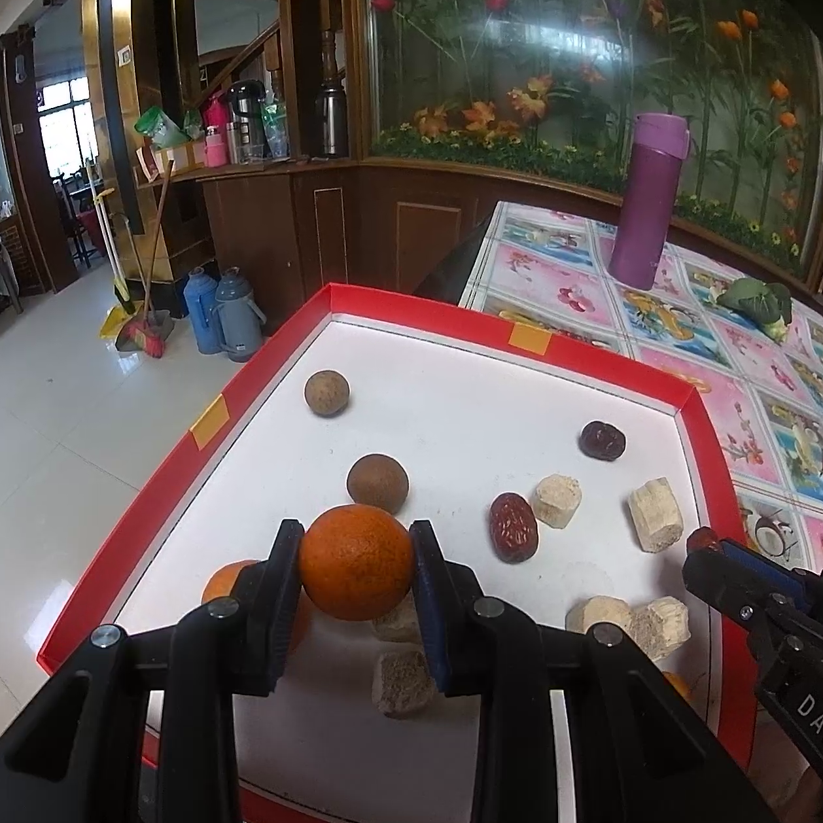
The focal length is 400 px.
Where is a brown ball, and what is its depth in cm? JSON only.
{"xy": [377, 481], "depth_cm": 15.1}
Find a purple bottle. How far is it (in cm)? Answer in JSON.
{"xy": [660, 188], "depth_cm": 28.9}
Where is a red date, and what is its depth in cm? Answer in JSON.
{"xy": [511, 519], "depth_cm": 14.6}
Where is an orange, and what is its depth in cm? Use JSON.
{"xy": [354, 555], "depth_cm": 10.0}
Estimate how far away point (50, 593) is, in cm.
87.4
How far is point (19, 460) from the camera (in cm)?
124.8
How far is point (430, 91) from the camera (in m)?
0.998
